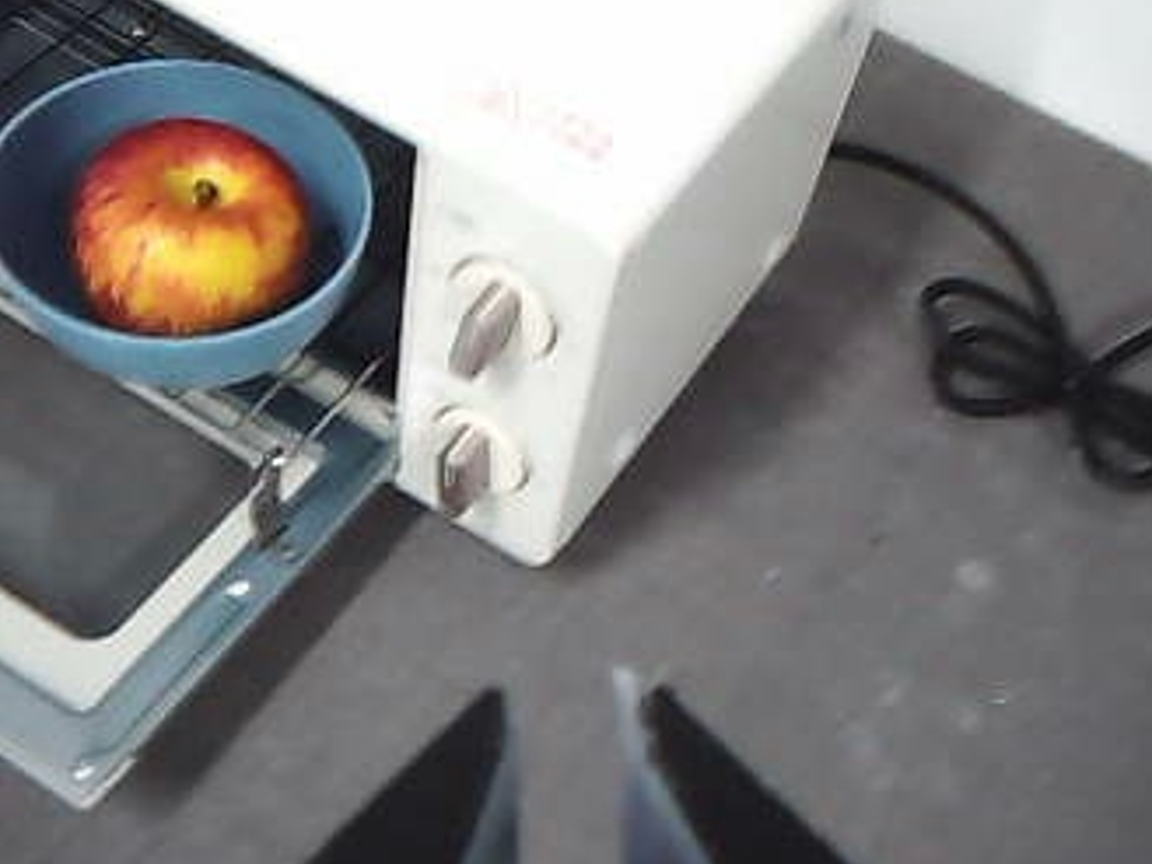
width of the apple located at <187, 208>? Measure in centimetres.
6.9

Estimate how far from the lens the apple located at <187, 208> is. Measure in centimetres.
47.0

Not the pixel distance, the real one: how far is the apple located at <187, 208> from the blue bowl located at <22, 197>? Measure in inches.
2.4

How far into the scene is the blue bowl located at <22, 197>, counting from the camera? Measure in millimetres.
491

